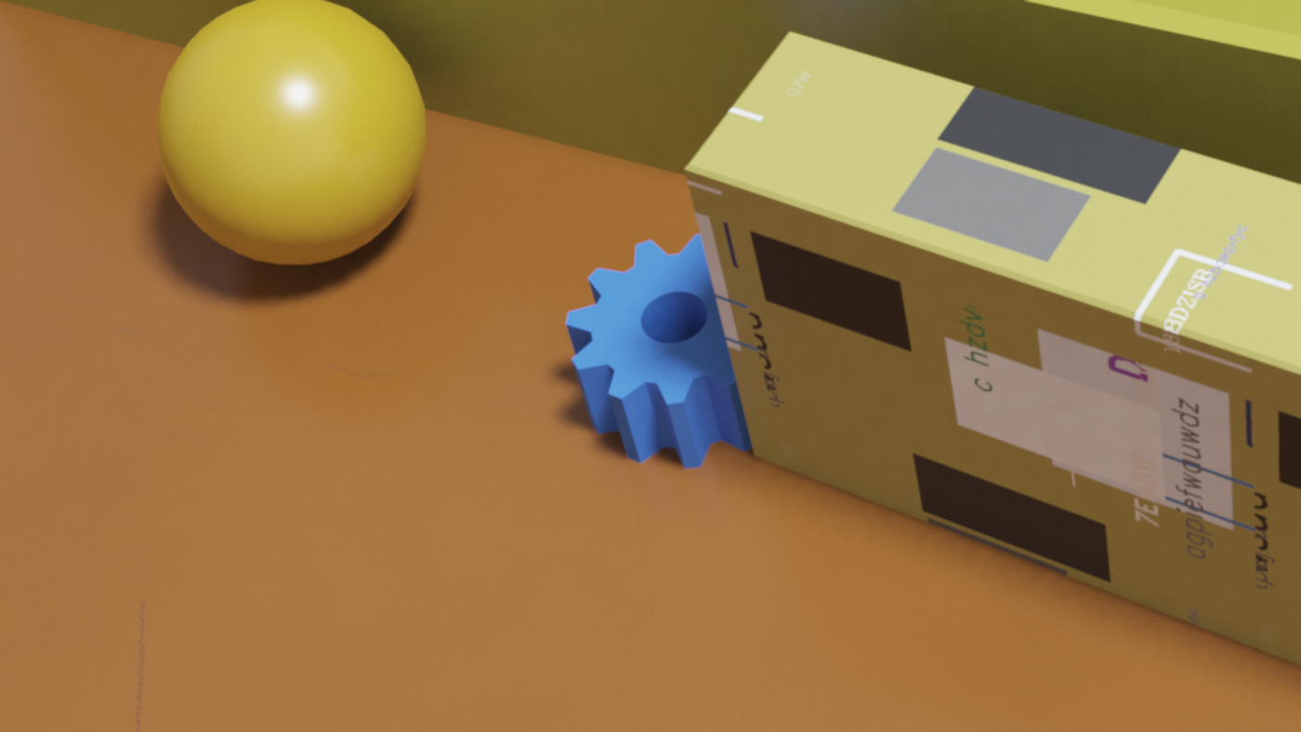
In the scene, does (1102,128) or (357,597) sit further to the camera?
(357,597)

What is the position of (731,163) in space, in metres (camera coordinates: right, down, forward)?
(0.014, -0.035, 0.484)

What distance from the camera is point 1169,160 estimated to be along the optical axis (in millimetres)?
467

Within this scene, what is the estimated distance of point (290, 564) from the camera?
0.554 metres

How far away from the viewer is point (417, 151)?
23.02 inches

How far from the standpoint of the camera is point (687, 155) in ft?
1.957

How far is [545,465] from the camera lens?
0.558m

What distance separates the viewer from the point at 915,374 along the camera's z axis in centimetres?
49.5

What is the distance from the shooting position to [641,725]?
51.5cm

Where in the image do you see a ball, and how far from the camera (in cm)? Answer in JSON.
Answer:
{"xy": [291, 131], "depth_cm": 56.4}

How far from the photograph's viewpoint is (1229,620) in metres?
0.499

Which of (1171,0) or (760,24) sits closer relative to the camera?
(760,24)

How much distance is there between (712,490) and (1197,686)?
0.339 ft

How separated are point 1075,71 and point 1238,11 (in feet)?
0.316

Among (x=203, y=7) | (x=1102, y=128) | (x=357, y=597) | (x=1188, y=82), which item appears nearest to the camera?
(x=1102, y=128)

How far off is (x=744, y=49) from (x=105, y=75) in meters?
0.177

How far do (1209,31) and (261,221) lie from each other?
197mm

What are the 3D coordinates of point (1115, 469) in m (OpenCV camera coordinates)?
(0.081, 0.018, 0.483)
